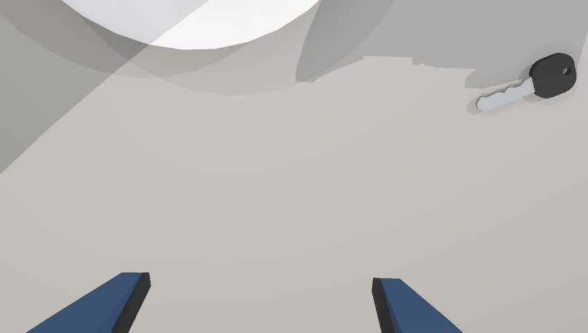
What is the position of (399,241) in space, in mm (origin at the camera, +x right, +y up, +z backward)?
(64, -45, -255)

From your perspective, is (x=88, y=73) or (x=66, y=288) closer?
(x=88, y=73)

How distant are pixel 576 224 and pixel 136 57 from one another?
0.866 feet

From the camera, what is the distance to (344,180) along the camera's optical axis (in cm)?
24.1

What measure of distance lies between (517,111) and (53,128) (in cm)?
25.1

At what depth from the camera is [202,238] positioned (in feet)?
0.85

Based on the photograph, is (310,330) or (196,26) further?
(310,330)

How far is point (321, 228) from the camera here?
0.25 m

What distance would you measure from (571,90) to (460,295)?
0.449 ft

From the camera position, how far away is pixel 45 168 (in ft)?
0.80

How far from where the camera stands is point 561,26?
20.7cm

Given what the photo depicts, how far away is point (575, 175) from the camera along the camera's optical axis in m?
0.24

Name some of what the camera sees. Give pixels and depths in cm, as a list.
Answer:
- key (537, 82): 21.4 cm

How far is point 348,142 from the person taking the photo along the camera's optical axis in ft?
0.76

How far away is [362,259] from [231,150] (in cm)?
10.5

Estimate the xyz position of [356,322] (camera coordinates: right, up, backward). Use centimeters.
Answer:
(4.1, -10.3, -28.0)

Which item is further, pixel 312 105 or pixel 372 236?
pixel 372 236

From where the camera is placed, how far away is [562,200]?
9.54 inches
